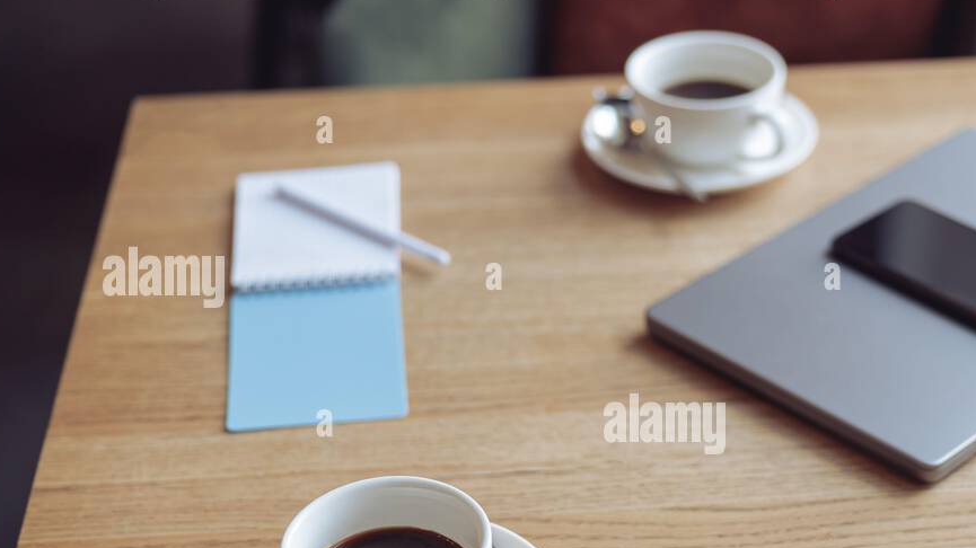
From the look of it, the surface at 833,258 is 1.3m from the camera.
The camera sees the spiral notebook at pixel 314,303 at a depth of 1.3m.
The Euclidean distance from the blue notepad cover at pixel 316,356 to the silver laptop at pixel 920,346 measures 0.3m.
The black smartphone at pixel 966,274 is at a depth of 1.3m.
